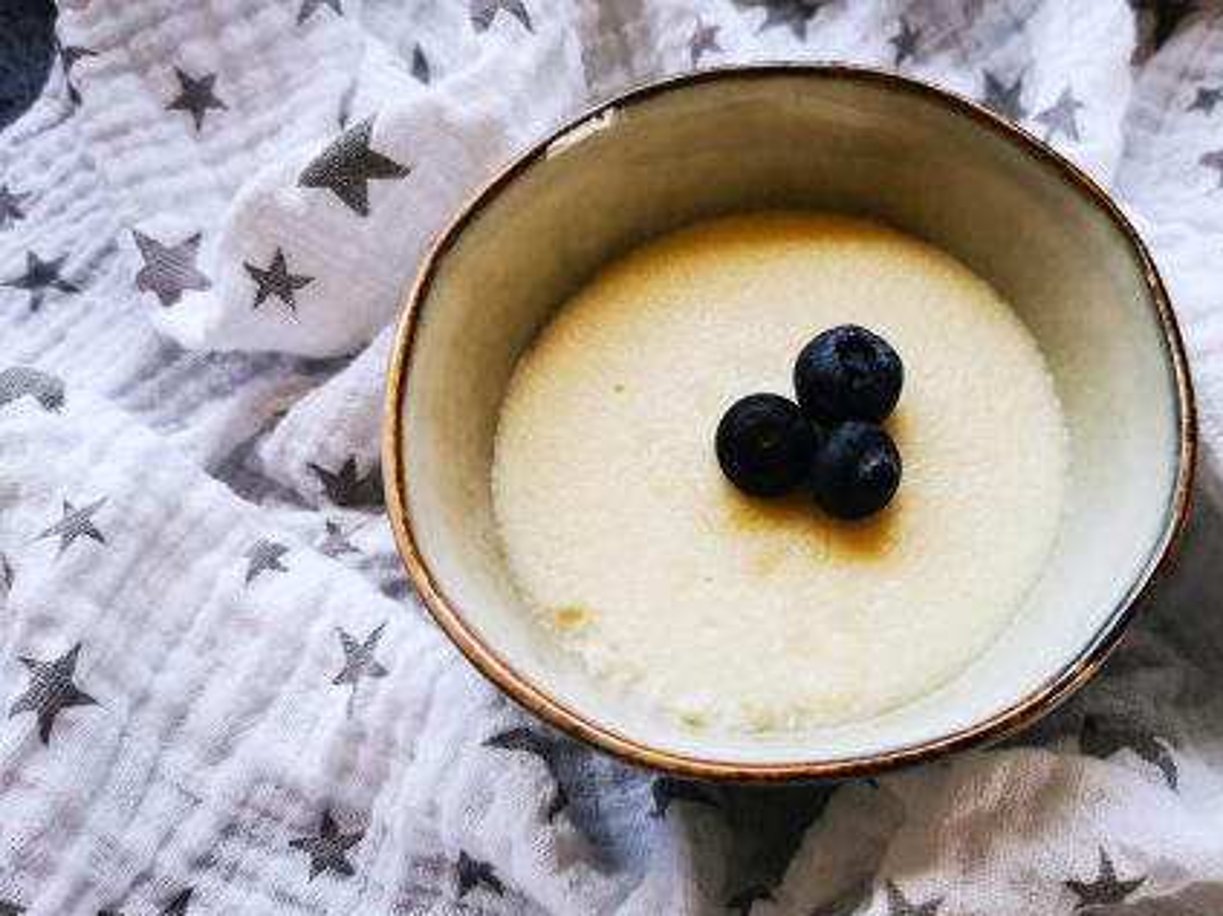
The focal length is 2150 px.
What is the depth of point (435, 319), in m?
0.337
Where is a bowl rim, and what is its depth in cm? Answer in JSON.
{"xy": [782, 767], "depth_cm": 30.4}
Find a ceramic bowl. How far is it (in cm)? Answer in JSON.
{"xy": [796, 169], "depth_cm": 36.7}
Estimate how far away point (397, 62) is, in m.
0.414
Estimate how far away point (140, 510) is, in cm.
37.1
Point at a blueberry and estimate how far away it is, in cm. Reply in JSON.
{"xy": [848, 377], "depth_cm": 33.1}
